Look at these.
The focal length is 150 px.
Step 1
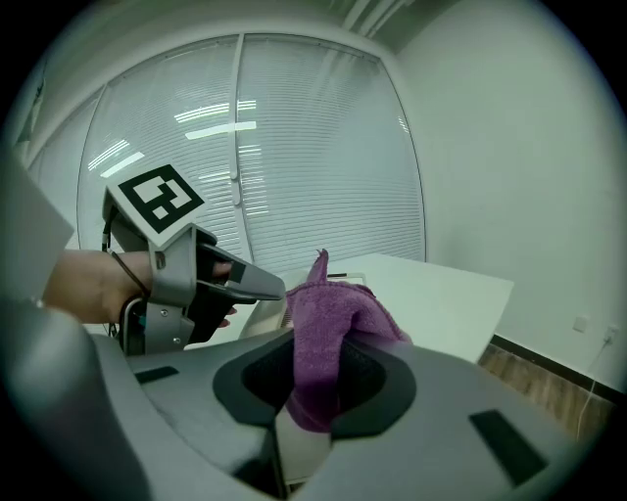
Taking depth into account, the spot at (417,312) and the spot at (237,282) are 32.2 centimetres apart.
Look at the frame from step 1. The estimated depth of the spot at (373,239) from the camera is 78.6 centimetres.
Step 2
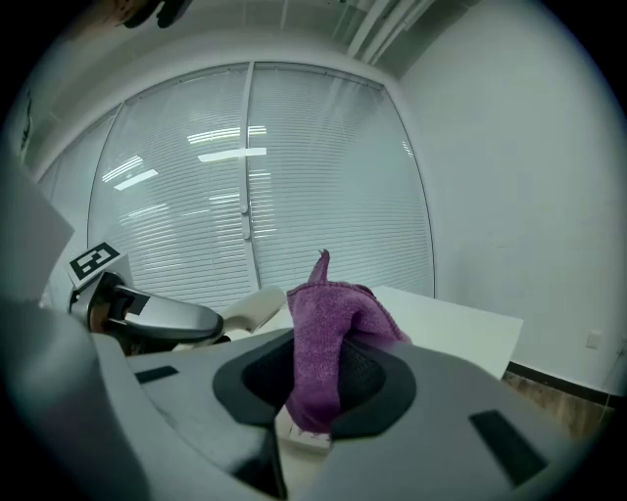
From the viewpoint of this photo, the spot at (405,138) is 84.7 centimetres away.
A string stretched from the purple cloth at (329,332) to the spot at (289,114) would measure 99.6 centimetres.
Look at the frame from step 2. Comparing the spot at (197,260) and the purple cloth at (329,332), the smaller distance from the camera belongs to the purple cloth at (329,332).
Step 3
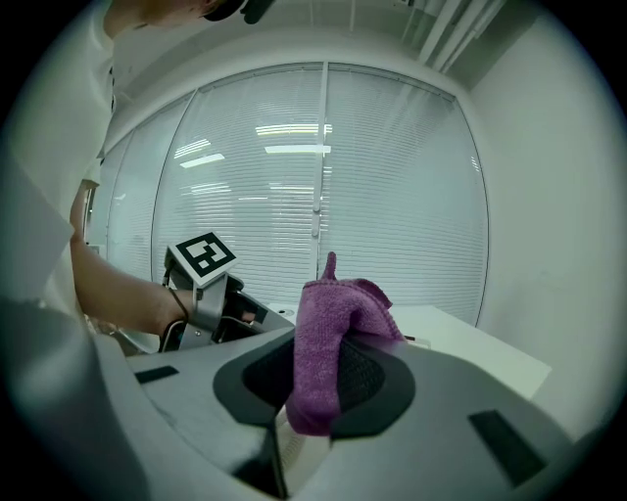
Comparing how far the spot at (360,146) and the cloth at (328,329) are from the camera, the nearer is the cloth at (328,329).
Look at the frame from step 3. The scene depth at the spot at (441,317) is 50.8 centimetres.
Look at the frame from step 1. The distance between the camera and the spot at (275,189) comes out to 60.4 centimetres.
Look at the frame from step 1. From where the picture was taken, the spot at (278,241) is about 63.8 centimetres away.
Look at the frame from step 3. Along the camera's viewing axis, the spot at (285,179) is 66.0 centimetres out.
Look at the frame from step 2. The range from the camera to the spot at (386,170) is 78.6 centimetres.
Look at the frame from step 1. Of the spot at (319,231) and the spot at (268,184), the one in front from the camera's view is the spot at (268,184).
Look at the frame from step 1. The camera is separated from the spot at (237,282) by 12.2 centimetres.
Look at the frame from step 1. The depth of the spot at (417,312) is 25.4 centimetres.
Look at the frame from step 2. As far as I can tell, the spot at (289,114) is 64.3 centimetres from the camera.
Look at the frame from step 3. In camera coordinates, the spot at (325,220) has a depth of 66.6 centimetres.
